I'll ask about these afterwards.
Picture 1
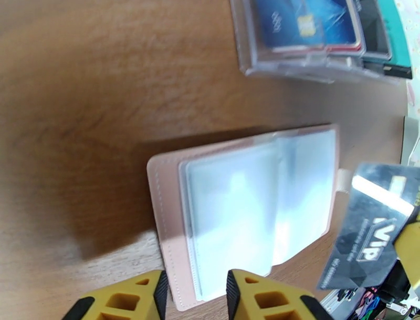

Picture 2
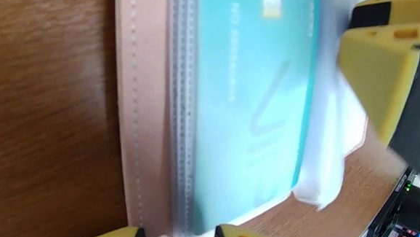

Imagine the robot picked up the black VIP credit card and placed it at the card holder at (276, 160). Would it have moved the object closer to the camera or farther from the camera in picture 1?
farther

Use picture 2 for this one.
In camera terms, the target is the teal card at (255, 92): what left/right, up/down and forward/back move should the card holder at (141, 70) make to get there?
right: 3.2 centimeters; down: 0.6 centimeters; forward: 1.5 centimeters

